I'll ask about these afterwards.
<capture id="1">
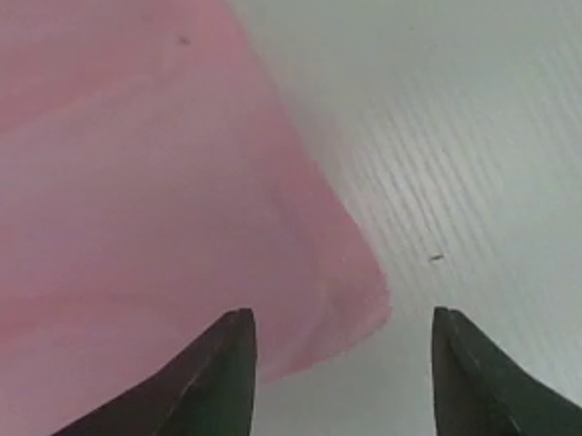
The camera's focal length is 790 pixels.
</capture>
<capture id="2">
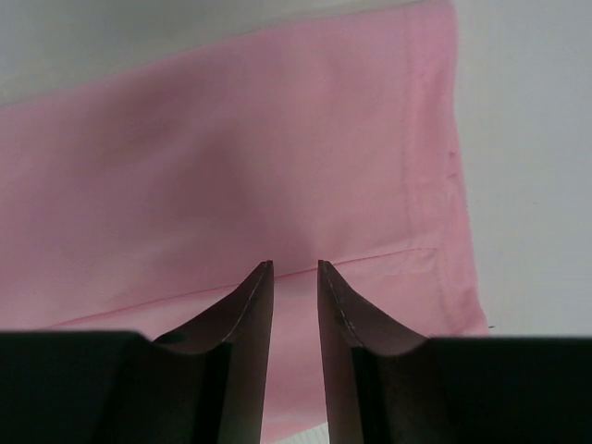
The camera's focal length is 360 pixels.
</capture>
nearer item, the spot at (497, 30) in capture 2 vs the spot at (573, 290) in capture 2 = spot at (497, 30) in capture 2
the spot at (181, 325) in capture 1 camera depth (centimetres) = 28.0
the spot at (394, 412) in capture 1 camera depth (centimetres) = 28.0
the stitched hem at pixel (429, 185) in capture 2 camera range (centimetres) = 18.3
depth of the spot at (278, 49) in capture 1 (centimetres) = 28.1
